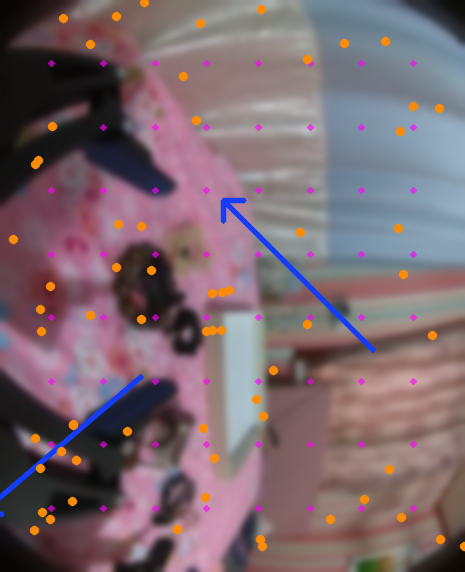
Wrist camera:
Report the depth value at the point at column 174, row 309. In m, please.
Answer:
0.276 m
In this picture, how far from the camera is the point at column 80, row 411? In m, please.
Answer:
0.125 m
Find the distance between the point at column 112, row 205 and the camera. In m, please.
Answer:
0.182 m
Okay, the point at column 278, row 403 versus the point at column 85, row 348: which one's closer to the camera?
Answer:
The point at column 85, row 348
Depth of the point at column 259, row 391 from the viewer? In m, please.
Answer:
0.525 m
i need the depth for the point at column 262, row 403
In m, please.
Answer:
0.519 m
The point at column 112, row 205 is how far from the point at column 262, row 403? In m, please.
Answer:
0.545 m
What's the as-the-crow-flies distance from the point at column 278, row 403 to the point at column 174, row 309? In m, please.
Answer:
1.282 m
